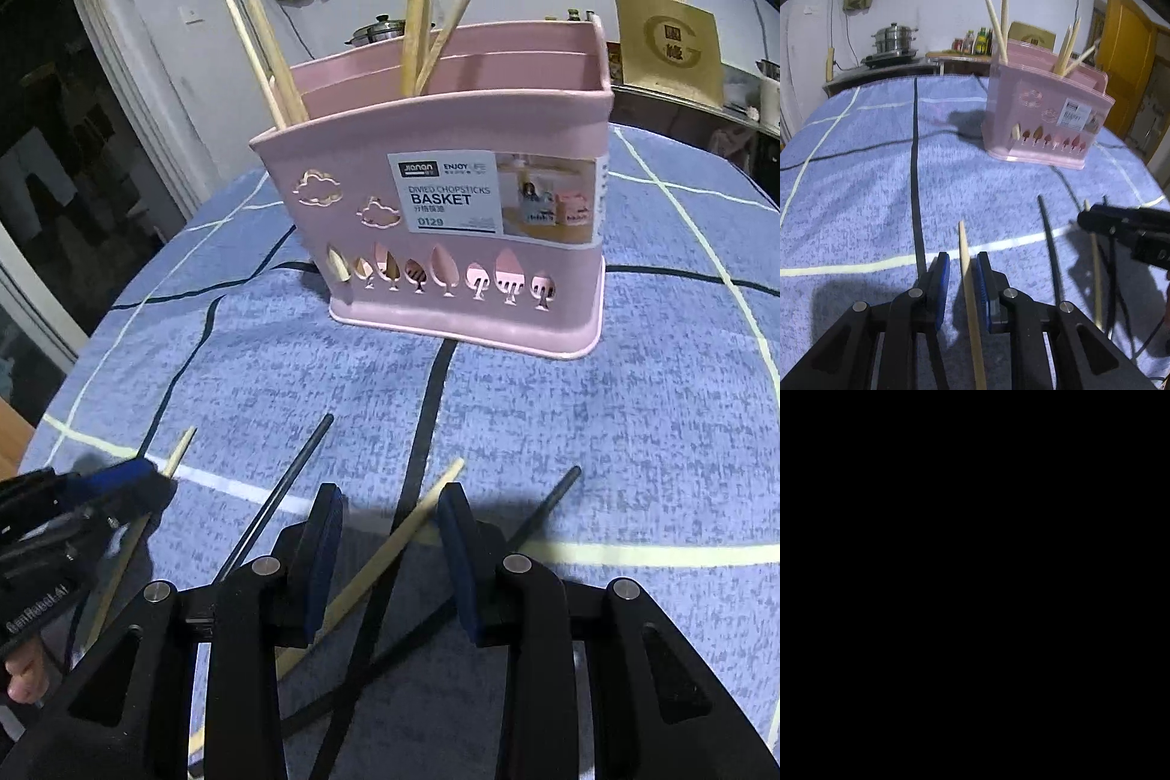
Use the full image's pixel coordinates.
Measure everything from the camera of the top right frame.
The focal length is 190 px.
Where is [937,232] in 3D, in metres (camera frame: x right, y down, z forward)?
(-0.029, 0.028, 0.135)

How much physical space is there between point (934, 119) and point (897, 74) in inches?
37.00

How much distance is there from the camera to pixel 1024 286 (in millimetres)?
117

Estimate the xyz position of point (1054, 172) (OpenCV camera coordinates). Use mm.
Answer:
(97, -29, 209)

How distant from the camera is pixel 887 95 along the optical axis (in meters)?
0.330

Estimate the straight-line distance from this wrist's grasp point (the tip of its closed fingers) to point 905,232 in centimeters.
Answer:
4.8

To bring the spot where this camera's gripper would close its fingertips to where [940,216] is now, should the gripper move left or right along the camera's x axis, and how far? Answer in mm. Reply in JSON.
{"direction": "left", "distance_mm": 20}

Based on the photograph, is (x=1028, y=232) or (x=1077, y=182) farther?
(x=1077, y=182)

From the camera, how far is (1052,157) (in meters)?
0.219

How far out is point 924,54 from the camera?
1041 mm

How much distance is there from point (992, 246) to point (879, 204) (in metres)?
0.101

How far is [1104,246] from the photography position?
0.147m

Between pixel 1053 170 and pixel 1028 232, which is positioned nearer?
pixel 1028 232

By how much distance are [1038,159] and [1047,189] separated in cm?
4.9

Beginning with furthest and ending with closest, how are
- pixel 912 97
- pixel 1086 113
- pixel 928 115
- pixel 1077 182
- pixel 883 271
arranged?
pixel 912 97 → pixel 928 115 → pixel 1077 182 → pixel 1086 113 → pixel 883 271

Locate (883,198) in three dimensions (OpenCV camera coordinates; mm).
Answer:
(-80, 2, 148)

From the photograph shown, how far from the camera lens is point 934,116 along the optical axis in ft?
0.878

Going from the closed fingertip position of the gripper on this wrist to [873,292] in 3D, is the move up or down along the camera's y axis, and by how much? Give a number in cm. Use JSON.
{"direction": "down", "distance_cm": 1.9}

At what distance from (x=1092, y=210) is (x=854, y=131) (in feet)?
1.046

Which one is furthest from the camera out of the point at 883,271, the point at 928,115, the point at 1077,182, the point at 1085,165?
the point at 928,115

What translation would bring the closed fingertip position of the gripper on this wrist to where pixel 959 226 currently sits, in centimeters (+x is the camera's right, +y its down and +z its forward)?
(-0.4, -2.1, 1.5)

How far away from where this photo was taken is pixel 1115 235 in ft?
0.372

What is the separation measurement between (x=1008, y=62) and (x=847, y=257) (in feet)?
0.805

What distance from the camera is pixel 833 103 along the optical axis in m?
0.318

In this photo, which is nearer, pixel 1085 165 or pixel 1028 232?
pixel 1028 232

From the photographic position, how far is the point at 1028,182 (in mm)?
189

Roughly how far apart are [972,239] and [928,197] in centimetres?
5.3
